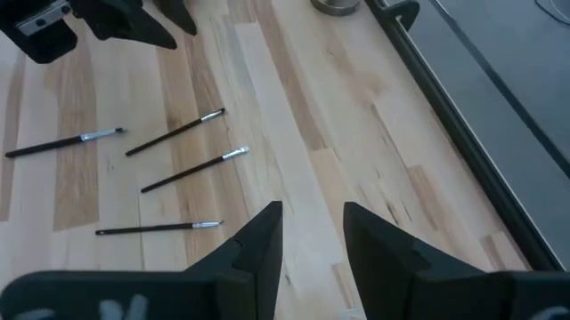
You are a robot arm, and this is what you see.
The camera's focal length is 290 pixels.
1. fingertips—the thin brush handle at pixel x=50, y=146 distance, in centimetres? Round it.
38 cm
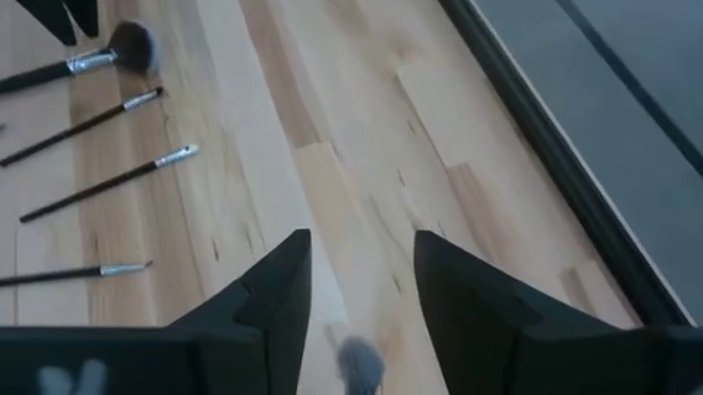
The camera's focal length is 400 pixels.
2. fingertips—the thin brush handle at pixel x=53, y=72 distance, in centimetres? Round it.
37 cm
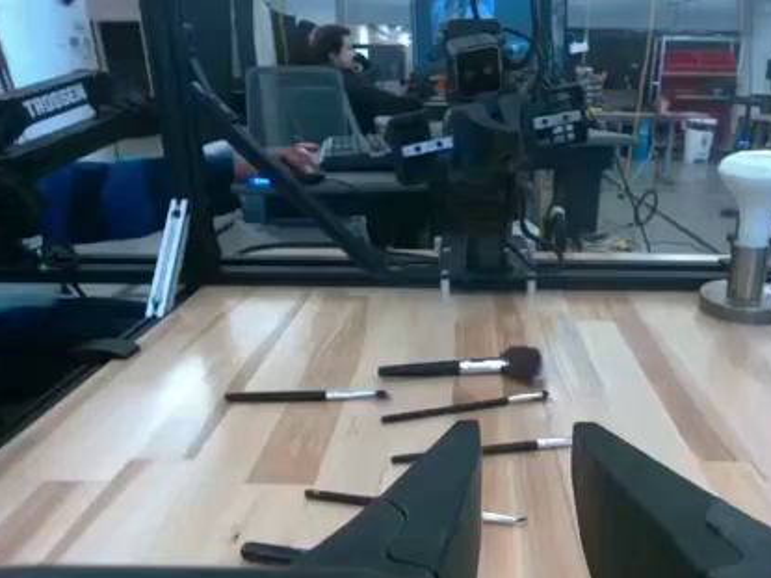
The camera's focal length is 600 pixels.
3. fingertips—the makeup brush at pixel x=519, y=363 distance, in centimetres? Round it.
43 cm
